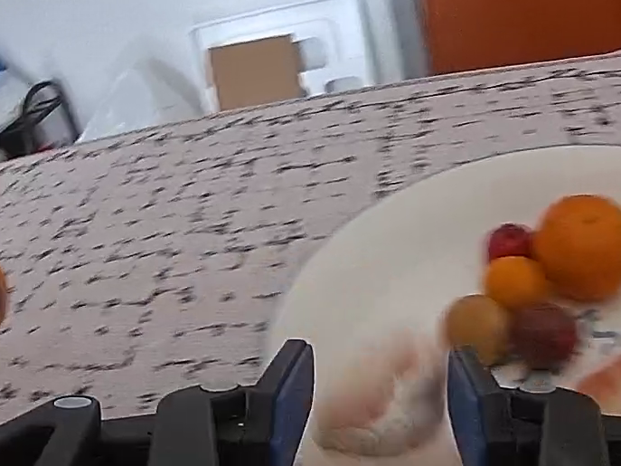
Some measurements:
which is bigger, the small orange fruit at (584, 241) or the dark red fruit at (543, 331), in real life? small orange fruit
To get to the small orange fruit at (584, 241), what vertical direction in the photo does the dark red fruit at (543, 331) need to move in? up
right or left: to end up in the horizontal centre of the frame, which way does the small orange fruit at (584, 241) move? left
When the white plate at (393, 270) is moved to the dark red fruit at (543, 331), does it go right or left in the photo? right
